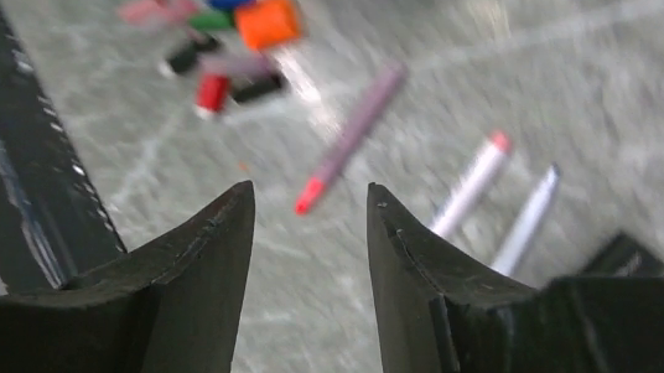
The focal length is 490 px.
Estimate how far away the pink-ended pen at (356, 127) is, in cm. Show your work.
Actual size ≈ 10.5 cm
Opposite edges: (297, 212), (401, 63)
Size in the image = √((401 - 297)² + (212 - 63)²) = 182 px
Depth = focal length × actual size / size in the image = 490 × 10.5 / 182 = 28.3 cm
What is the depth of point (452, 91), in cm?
26.2
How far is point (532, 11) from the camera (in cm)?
24.8
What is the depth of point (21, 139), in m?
0.376
